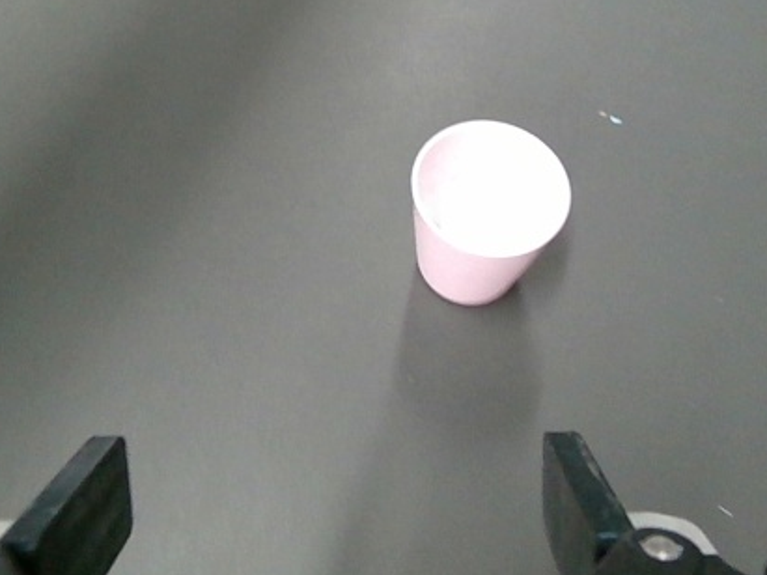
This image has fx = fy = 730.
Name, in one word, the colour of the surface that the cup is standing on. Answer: Grey
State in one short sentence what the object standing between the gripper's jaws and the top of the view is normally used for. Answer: It is normally used for holding drinks.
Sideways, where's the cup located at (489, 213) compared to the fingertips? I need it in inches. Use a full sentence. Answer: Relative to the jaws, the side-to-side position of the cup located at (489, 213) is 2.6 in to the right.
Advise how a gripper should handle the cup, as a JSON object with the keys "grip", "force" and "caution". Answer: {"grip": "close the jaws around opposite sides of the outer wall", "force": "gentle", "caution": "avoid squeezing hard enough to crush the thin wall, and keep it upright"}
